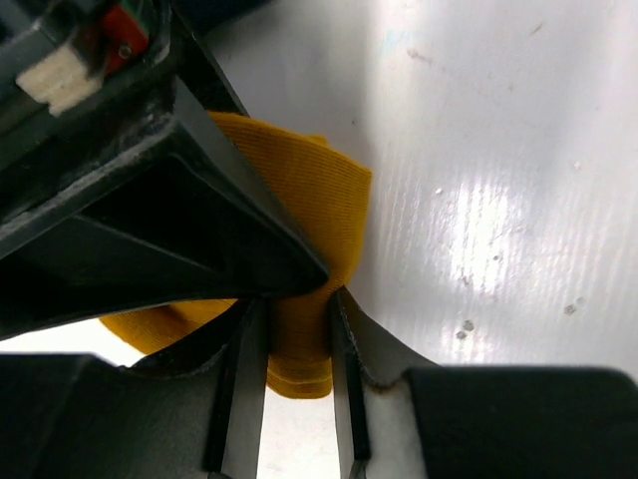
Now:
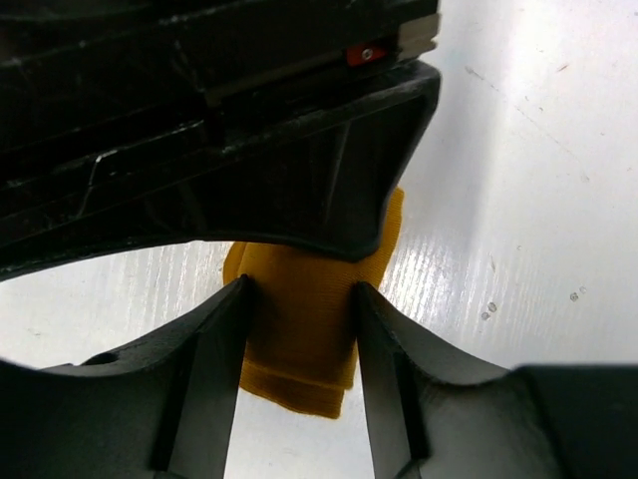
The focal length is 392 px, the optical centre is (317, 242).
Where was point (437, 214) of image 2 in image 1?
[393, 228]
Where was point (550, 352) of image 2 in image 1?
hidden
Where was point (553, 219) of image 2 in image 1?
[537, 221]
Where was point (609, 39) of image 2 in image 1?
out of view
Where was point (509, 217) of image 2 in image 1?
[481, 223]
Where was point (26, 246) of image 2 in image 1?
moved
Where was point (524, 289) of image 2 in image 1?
[506, 305]
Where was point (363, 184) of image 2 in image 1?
[235, 249]
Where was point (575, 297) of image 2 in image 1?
[572, 311]
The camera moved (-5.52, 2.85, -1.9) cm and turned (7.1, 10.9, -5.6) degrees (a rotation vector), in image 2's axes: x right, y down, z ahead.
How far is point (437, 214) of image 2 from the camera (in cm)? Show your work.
Same point in image 1: (393, 228)
Lens distortion: small
With the camera's turn undone = (393, 228) rotated by (-7.1, -10.9, 5.6) degrees = (316, 280)
Parallax in x = 316 - 437 = -121 px
Pixels from centre = 316 - 317 = -1 px
Depth = (focal length * move right - pixels from centre * move ahead) / parallax = (392 * (-5.52) - (-1) * (-1.9)) / (-121) = (-2163.84 - 1.9) / (-121) = -2165.74 / (-121) = 17.9 cm
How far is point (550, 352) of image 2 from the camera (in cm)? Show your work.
Same point in image 1: hidden, so can't triangulate
Estimated depth ~ 18.4 cm
